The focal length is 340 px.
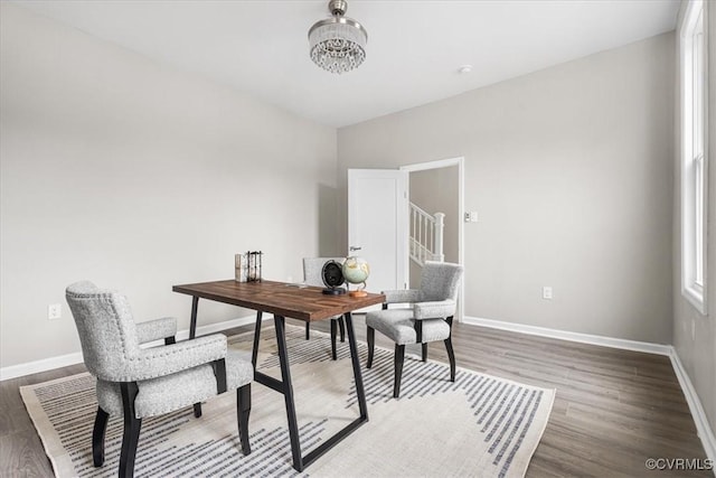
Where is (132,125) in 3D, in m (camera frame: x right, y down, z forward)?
(-2.08, -1.04, 3.17)

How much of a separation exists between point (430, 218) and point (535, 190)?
73.5 inches

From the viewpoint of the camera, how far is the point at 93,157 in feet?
9.61

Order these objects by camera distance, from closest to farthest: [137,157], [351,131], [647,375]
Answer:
[647,375] < [137,157] < [351,131]

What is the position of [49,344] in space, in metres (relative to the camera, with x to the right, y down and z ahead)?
(-2.45, 0.83, 2.72)

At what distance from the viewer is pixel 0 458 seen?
1.61 meters

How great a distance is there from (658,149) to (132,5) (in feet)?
14.3

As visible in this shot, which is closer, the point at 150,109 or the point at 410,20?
the point at 410,20

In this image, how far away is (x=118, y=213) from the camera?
121 inches

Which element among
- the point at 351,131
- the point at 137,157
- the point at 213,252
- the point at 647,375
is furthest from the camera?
the point at 351,131

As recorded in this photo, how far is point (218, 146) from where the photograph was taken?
385 cm

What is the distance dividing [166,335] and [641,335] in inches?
149

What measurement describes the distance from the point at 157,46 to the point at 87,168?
1244mm

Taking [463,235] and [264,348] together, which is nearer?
[264,348]

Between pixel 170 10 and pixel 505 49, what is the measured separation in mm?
2814

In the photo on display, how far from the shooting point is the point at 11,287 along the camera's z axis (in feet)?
8.32

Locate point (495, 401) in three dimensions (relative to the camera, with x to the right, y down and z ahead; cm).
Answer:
(86, 102, 215)

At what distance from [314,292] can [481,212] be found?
2570mm

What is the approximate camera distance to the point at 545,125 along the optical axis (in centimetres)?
351

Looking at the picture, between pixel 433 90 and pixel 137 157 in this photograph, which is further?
pixel 433 90

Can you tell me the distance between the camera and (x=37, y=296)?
2650 millimetres

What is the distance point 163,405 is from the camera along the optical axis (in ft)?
4.38

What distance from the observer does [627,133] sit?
121 inches
